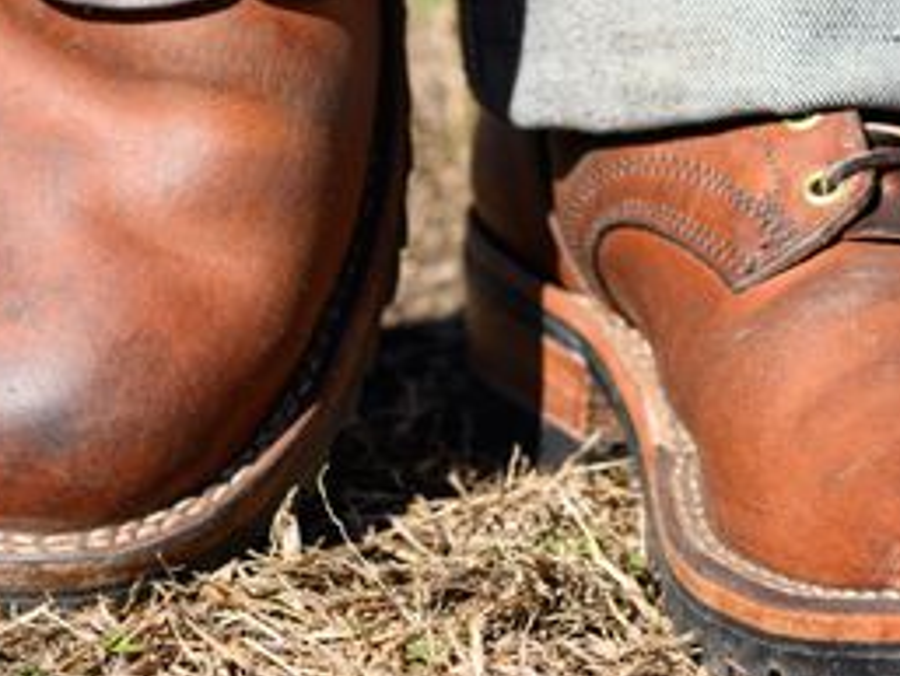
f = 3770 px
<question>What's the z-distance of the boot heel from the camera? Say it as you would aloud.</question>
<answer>nine hundred forty-nine millimetres</answer>
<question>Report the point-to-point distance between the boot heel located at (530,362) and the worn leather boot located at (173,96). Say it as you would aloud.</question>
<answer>one hundred thirty-four millimetres</answer>
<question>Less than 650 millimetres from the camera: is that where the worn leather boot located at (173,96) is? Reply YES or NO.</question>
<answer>NO</answer>
